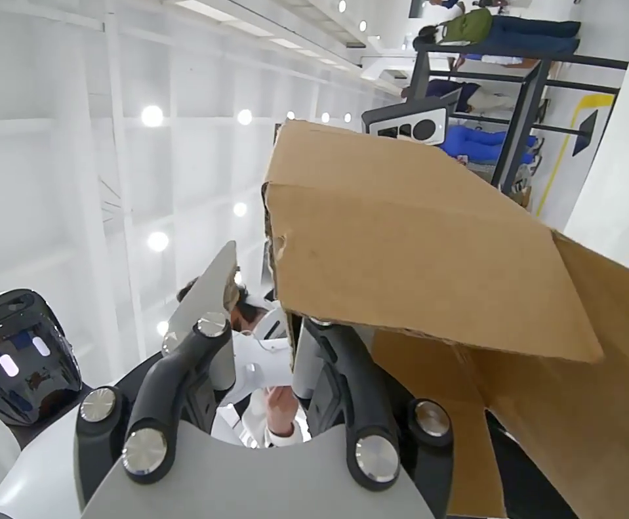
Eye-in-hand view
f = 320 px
1. Between the surface at (517, 269) and the surface at (374, 403), what's closest to the camera?
It looks like the surface at (374, 403) is nearer.
2. Camera distance of the surface at (65, 172) in mm?
I'd estimate 2792mm.
3. How far does the surface at (81, 255) lie from the point of view of this shot in mm?
Approximately 3124mm.
